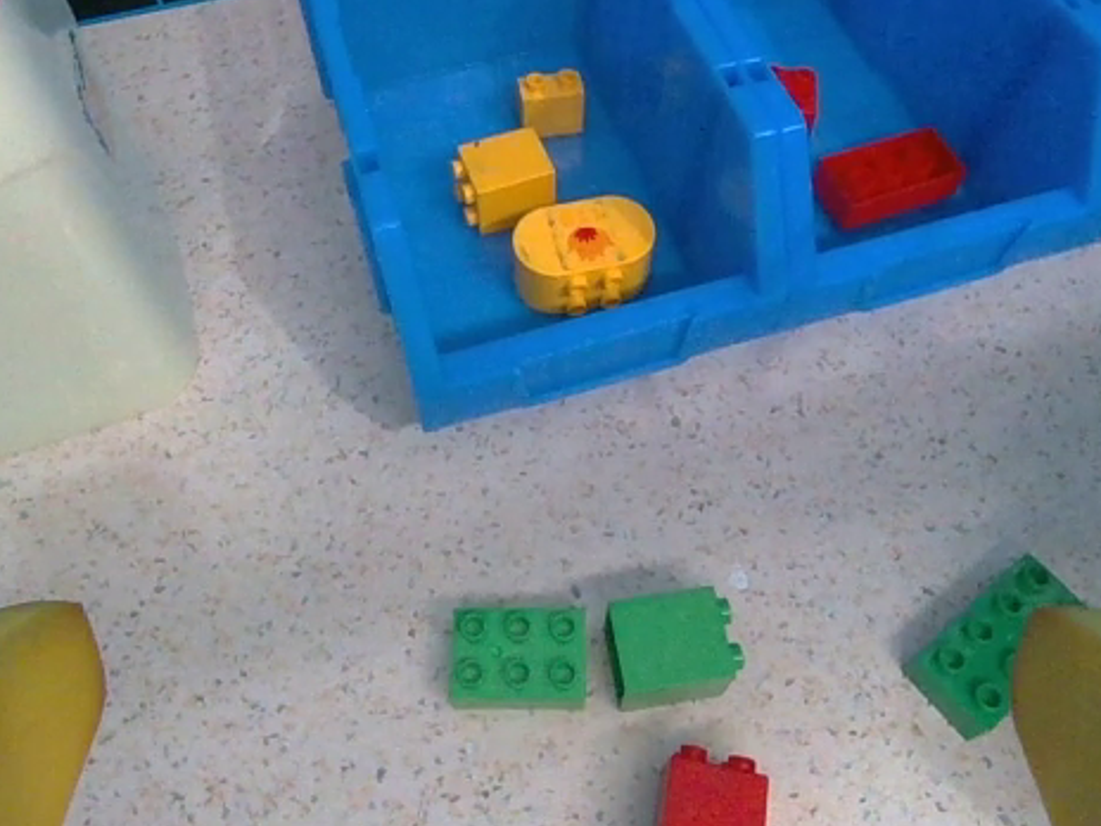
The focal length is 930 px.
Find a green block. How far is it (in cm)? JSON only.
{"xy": [962, 672], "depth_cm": 32.2}
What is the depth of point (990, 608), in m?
0.34
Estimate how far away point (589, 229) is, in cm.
41.0
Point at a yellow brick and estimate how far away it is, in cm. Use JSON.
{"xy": [504, 174], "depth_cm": 42.8}
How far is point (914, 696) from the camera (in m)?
0.34
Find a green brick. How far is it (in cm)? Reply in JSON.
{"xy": [520, 656], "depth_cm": 32.6}
